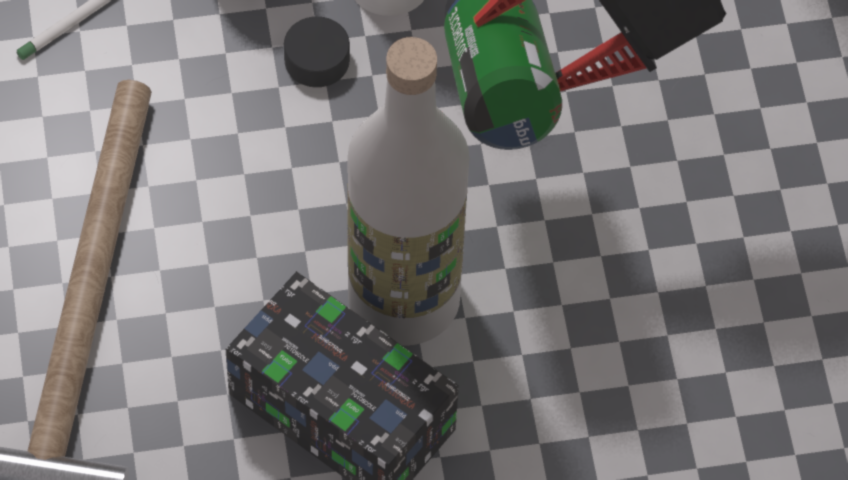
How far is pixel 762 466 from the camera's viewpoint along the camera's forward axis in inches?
81.57

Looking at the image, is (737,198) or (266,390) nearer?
(266,390)

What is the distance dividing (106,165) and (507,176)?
276 mm

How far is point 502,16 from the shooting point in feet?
6.626

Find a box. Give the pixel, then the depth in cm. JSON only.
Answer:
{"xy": [340, 386], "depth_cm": 201.8}

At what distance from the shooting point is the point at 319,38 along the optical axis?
2200mm

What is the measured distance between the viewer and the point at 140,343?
2.106 meters

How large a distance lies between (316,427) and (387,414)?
5.0 cm

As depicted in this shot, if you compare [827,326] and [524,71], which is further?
[827,326]

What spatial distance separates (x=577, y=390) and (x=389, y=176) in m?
0.247

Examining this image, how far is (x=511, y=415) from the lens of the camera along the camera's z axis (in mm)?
2086

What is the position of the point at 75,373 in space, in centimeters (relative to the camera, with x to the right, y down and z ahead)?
(-22.9, 8.8, 206.9)

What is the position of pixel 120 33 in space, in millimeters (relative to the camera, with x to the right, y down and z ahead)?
(-214, -146, 2224)

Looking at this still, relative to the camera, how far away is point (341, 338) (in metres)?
2.035

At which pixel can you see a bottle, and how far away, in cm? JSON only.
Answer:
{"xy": [407, 204], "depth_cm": 194.4}

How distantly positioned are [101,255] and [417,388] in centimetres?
24.6

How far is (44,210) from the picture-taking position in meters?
2.154

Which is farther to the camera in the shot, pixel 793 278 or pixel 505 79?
pixel 793 278

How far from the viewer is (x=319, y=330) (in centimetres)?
203.7
